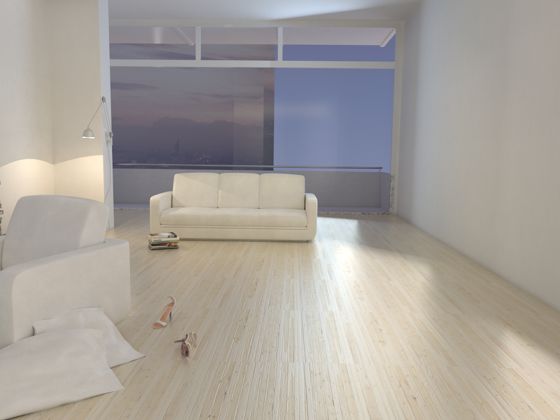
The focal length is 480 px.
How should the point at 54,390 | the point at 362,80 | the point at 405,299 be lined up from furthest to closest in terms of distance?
1. the point at 362,80
2. the point at 405,299
3. the point at 54,390

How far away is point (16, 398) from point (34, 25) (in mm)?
5628

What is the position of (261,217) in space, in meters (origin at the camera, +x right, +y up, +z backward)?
(-0.24, -0.10, -6.23)

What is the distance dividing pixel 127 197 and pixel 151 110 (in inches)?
161

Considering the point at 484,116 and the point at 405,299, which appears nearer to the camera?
the point at 405,299

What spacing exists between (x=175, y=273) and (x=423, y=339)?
2.46 meters

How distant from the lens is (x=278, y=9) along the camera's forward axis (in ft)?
27.1

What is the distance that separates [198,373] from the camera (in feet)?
8.24

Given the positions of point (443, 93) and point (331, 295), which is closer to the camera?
point (331, 295)

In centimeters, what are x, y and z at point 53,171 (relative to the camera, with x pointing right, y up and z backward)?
(-318, 53, -682)

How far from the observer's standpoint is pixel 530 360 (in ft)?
8.98

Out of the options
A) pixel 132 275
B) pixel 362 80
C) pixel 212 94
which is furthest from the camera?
pixel 212 94

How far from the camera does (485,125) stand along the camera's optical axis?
505 centimetres

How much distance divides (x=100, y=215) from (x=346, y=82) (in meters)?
7.00

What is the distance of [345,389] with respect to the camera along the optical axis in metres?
2.37

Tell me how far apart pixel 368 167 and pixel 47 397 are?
7.79 metres

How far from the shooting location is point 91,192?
6834 mm

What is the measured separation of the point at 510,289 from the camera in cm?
420

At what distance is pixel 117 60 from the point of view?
9141mm

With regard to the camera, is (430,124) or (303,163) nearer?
(430,124)

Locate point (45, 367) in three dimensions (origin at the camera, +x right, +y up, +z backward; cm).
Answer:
(-107, -72, -221)

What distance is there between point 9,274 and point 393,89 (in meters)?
8.06

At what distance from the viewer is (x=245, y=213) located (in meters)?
6.27
